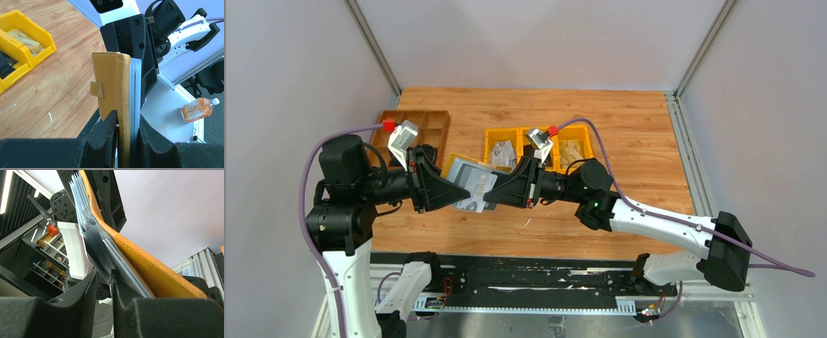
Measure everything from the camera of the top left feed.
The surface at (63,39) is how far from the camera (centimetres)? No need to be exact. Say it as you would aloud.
sixty-seven centimetres
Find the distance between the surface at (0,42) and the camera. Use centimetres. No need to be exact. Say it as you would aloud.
forty-nine centimetres
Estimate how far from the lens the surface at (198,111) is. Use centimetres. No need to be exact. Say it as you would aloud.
seventy-five centimetres
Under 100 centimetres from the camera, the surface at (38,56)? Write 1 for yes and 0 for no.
1
